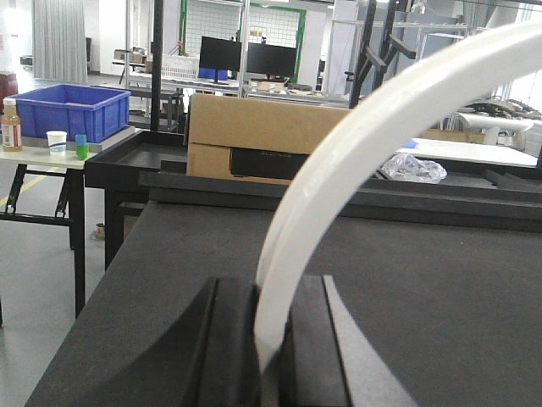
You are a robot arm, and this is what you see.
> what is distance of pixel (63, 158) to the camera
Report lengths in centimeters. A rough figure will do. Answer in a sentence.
The depth of pixel (63, 158) is 147cm.
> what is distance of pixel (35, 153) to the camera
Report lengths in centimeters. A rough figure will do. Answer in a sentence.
The depth of pixel (35, 153) is 149cm.
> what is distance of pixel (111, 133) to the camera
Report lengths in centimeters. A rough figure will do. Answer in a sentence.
The depth of pixel (111, 133) is 173cm.
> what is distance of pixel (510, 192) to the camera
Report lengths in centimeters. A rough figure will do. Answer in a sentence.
The depth of pixel (510, 192) is 137cm.
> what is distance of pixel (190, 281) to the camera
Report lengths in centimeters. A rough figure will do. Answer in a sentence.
The depth of pixel (190, 281) is 74cm.
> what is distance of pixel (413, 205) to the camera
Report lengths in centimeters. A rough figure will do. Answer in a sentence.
The depth of pixel (413, 205) is 112cm.
